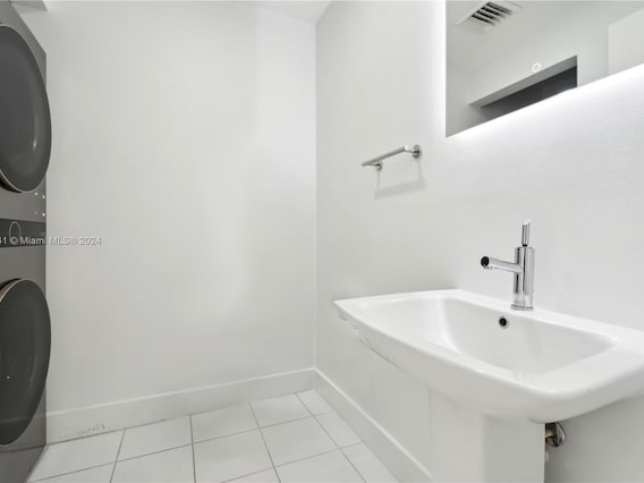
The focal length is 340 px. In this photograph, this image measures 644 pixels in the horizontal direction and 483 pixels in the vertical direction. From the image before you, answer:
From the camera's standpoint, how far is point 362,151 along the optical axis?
170 centimetres

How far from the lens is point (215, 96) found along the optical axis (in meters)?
1.93

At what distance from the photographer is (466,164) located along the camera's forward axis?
3.74 feet

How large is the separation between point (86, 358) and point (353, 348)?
1.32 meters

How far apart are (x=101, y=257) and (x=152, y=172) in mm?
499

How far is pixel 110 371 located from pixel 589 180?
6.84 ft

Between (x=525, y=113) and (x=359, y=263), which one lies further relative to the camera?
(x=359, y=263)

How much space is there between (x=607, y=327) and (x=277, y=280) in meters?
1.63

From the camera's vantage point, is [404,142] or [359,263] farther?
[359,263]

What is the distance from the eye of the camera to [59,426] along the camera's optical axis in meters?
1.62

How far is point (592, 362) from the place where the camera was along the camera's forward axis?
0.55 metres

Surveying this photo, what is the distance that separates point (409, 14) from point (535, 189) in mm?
912

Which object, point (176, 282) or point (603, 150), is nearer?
point (603, 150)

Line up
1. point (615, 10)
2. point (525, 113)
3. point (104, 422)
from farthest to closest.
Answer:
point (104, 422), point (525, 113), point (615, 10)

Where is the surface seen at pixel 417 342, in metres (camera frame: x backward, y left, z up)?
(-0.61, -0.17, -0.18)

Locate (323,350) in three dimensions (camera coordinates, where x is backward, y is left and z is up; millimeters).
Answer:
(-2084, -9, -664)

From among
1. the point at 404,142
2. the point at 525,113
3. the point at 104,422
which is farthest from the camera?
the point at 104,422

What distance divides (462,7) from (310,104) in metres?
1.16

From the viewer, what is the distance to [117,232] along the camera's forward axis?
1734mm

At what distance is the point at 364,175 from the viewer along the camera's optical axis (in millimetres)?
1682

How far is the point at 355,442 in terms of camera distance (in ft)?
5.34

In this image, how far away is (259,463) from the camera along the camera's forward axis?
147cm

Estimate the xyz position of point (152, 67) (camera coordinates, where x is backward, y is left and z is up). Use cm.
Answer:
(-178, 89, 91)
